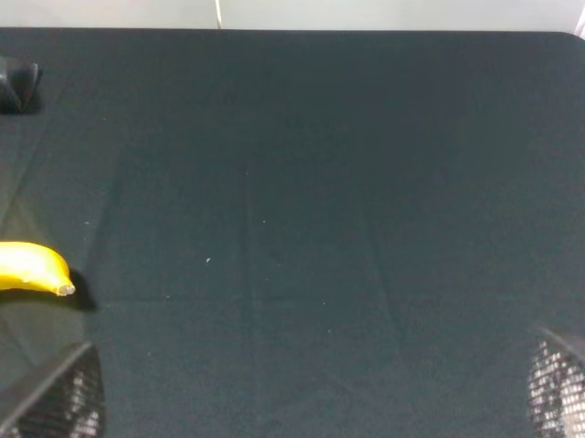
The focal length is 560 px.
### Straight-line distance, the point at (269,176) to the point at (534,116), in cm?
27.9 cm

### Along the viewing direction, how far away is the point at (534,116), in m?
0.566 m

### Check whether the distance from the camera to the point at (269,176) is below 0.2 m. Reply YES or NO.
NO

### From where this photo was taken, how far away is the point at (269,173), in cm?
50.6 cm

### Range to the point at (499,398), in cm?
37.3 cm

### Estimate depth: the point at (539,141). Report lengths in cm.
54.1 cm

